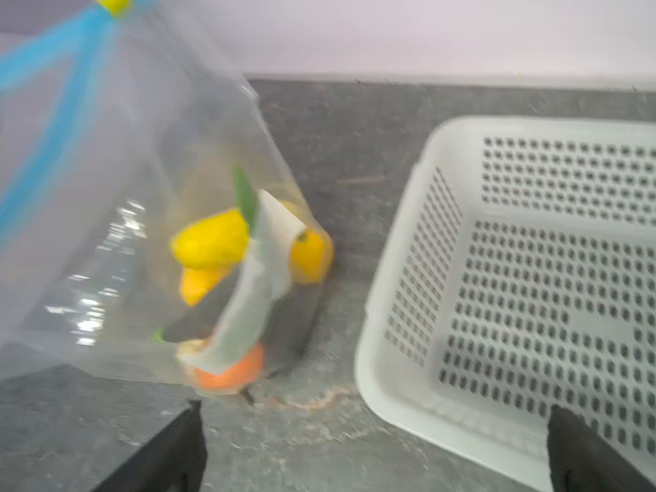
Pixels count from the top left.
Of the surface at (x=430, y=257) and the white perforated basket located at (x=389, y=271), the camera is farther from the surface at (x=430, y=257).
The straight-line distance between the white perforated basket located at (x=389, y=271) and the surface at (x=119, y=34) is 22.4 centimeters.
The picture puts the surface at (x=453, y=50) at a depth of 50.7 centimeters.
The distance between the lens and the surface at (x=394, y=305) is 29.5 centimeters.
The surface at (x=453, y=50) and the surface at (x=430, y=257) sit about 34.3 centimeters from each other.
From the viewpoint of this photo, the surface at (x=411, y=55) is 54.6 centimeters away.
